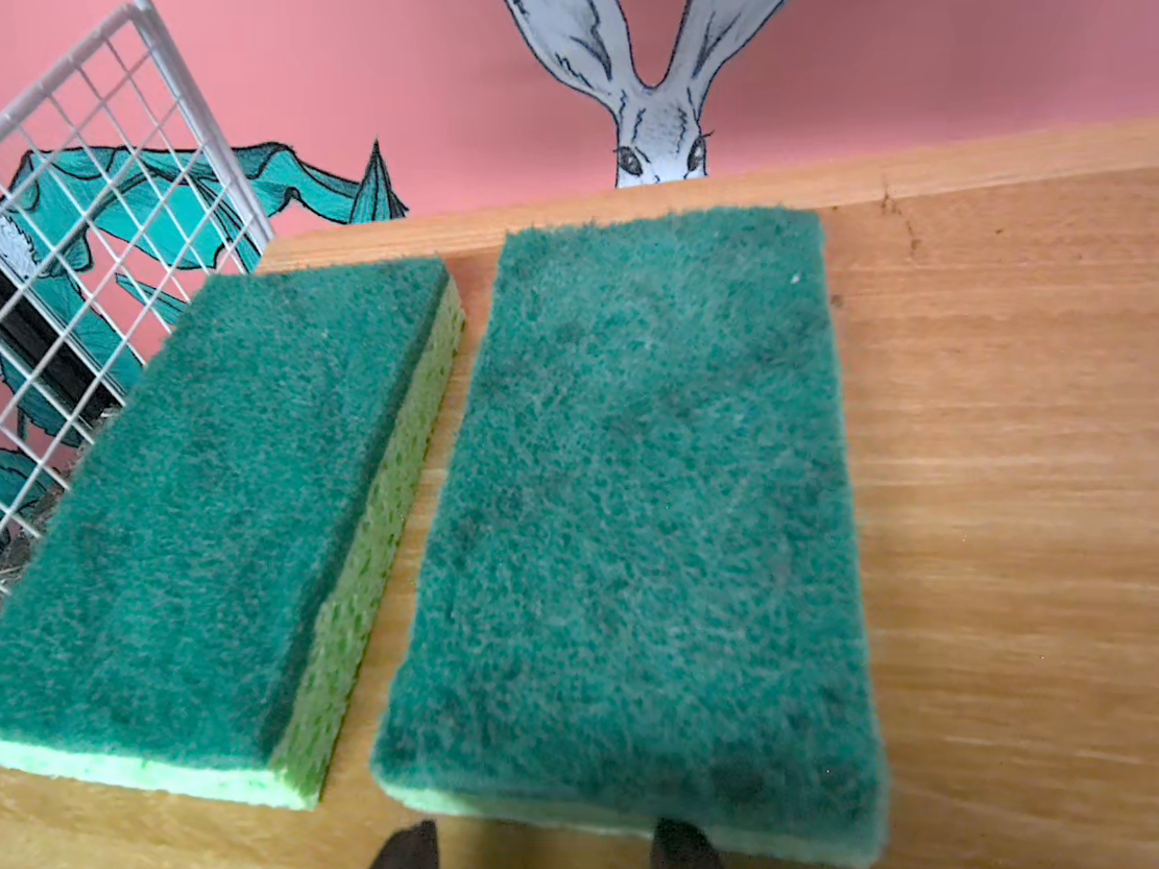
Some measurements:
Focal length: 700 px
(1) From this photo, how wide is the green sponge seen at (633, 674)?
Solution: Around 6.7 centimetres, I'd say.
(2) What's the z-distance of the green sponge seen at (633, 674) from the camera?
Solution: Around 9.8 centimetres.
